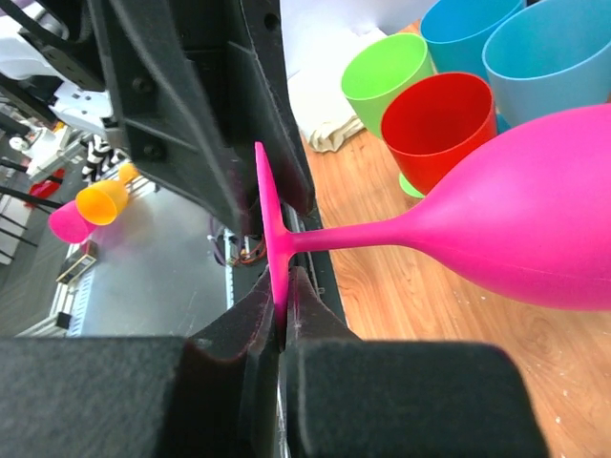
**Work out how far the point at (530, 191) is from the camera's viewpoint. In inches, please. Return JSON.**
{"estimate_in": 4.6}

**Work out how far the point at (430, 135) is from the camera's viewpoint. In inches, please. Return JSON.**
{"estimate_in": 12.9}

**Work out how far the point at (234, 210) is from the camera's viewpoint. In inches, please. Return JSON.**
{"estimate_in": 5.2}

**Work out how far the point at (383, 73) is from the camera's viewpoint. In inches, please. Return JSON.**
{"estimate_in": 14.2}

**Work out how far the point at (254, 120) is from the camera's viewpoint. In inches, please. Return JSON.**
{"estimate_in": 6.3}

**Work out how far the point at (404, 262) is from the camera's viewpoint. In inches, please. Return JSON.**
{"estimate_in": 16.2}

